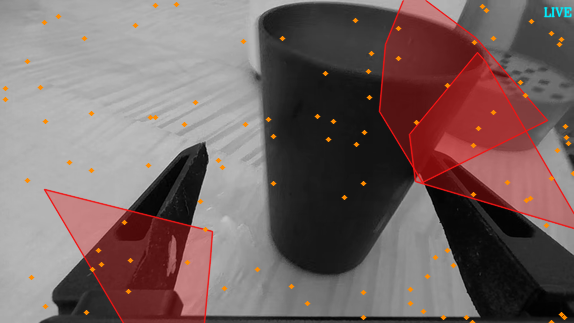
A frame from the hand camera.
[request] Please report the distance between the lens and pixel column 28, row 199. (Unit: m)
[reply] About 0.213 meters
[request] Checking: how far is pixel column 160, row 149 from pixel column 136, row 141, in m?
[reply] About 0.028 meters
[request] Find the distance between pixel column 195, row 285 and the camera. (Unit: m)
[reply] About 0.169 meters
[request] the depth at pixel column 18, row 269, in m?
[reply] About 0.172 meters
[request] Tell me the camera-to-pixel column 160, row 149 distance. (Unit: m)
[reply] About 0.265 meters
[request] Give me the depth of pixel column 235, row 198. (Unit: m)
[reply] About 0.223 meters
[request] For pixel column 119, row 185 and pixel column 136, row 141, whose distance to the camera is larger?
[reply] Pixel column 136, row 141
